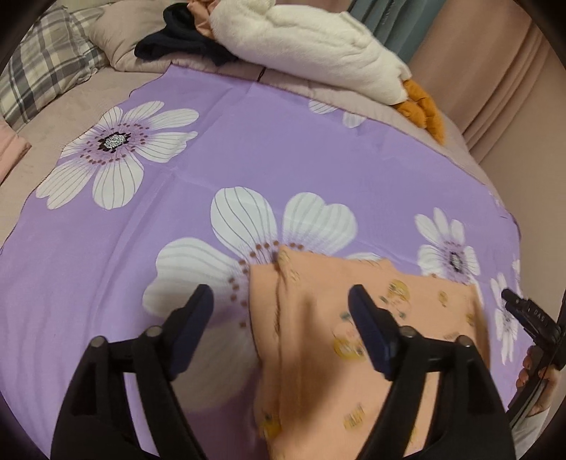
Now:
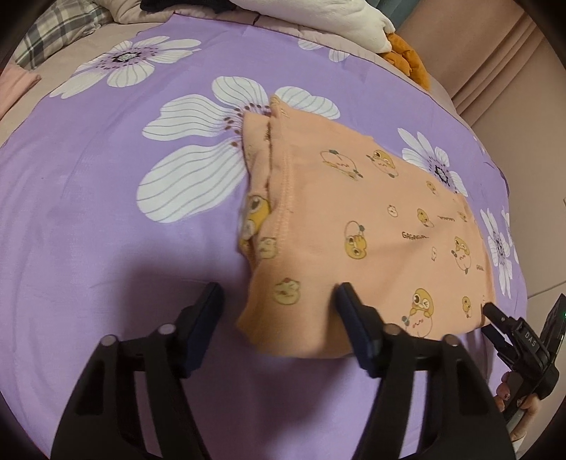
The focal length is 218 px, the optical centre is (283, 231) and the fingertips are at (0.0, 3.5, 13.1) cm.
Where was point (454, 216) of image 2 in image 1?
[460, 325]
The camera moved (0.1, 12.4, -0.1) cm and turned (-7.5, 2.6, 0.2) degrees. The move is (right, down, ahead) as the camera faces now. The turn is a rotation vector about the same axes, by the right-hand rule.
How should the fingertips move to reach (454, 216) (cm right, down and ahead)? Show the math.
Match in image 1: (460, 325)
Lens distortion: too large to triangulate
Depth ≈ 22.7 cm
Right of the camera ≈ 23.0 cm
Down from the camera ≈ -2.1 cm
From the fingertips = (right, down, depth) − fingertips = (23.0, -2.1, 22.7) − (0.0, 3.5, 13.1) = (23.0, -5.6, 9.6) cm
Between the fingers? no
